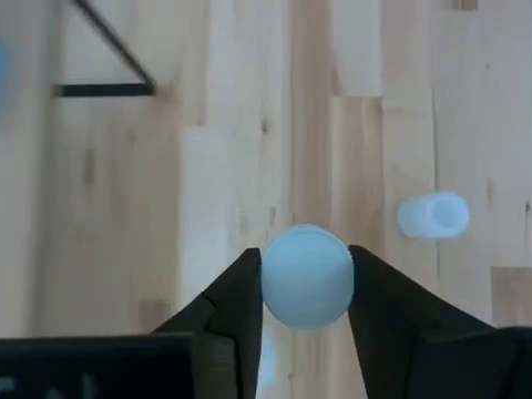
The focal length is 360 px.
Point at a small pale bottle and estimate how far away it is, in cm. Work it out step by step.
Location: (307, 277)
Opposite edges: (307, 225), (307, 328)
Apparent span = 328 - 225 = 103 px
Physical span: about 2.6 cm
Depth = focal length * physical span / apparent span = 360 * 2.6 / 103 = 9.1 cm
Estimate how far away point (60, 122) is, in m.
0.321
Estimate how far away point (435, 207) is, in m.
0.245
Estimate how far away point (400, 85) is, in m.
0.315
